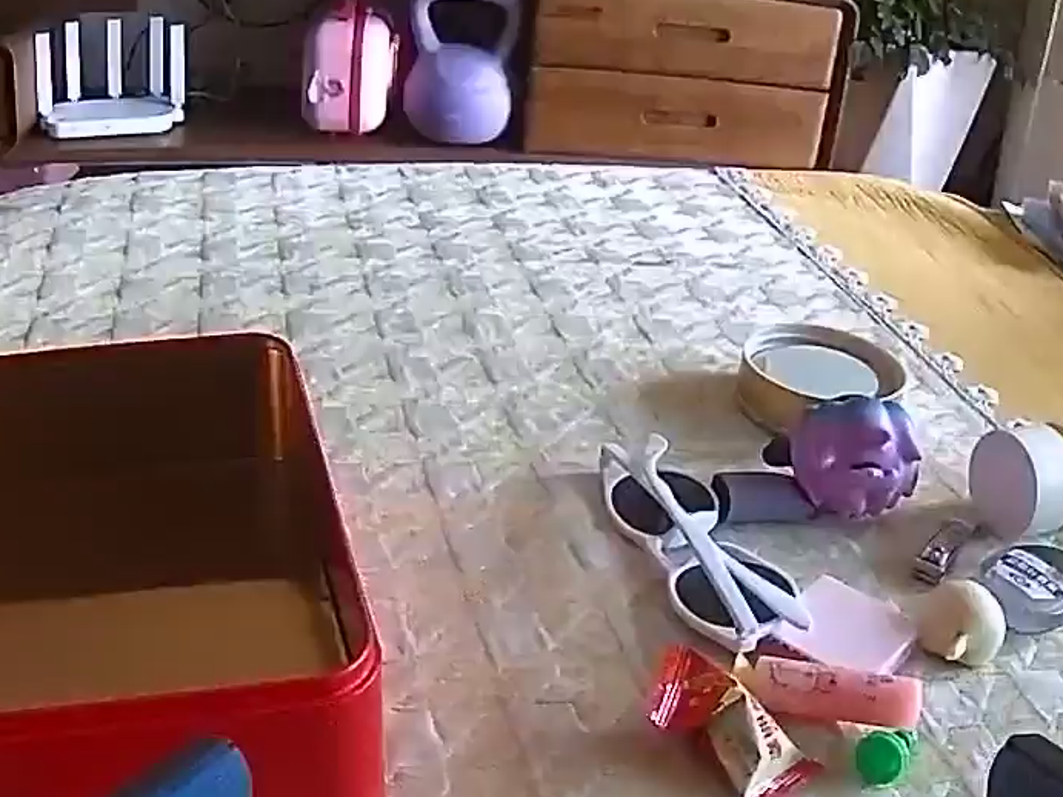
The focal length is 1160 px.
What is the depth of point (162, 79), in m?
1.76
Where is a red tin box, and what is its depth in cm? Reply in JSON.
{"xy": [5, 582], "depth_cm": 35.0}
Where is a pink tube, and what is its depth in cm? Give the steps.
Pixel: (791, 685)
Opposite edges: (736, 678), (920, 707)
Size in the image = sqrt((920 - 736)^2 + (707 - 678)^2) = 186 px
Actual size: about 5.7 cm
Depth = focal length * actual size / size in the image = 1160 * 5.7 / 186 = 35.5 cm
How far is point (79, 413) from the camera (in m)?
0.38
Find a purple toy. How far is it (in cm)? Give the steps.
Pixel: (851, 456)
Opposite edges: (793, 476), (913, 437)
Size in the image = sqrt((913 - 793)^2 + (476 - 437)^2) = 126 px
Actual size: about 4.8 cm
Depth = focal length * actual size / size in the image = 1160 * 4.8 / 126 = 44.2 cm
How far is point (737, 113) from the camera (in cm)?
181.4
